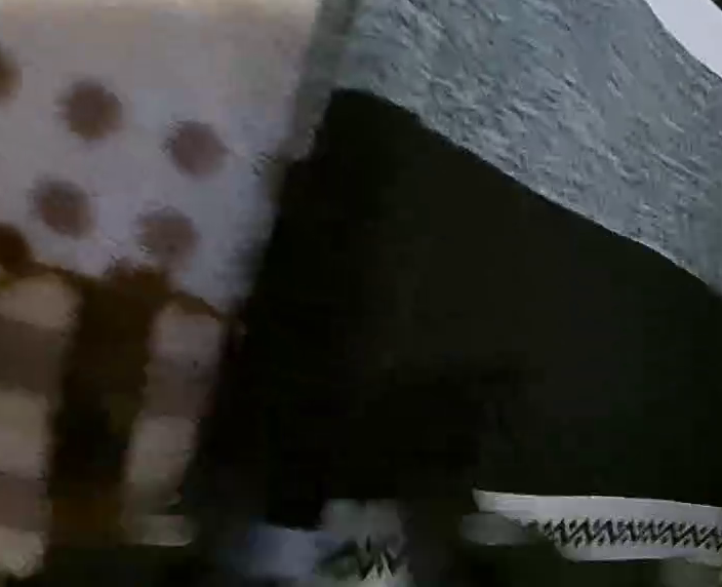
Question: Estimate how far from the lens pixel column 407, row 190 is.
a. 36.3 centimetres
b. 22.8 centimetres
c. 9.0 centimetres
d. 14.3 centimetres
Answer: d

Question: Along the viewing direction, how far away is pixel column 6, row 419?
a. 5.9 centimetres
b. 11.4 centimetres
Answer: b

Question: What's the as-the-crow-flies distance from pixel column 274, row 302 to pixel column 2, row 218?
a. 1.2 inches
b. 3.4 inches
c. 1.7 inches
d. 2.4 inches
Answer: d

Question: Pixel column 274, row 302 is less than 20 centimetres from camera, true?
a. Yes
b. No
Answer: a

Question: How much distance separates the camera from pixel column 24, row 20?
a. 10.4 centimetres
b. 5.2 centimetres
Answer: a

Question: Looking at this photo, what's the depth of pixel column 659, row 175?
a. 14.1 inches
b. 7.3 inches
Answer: b

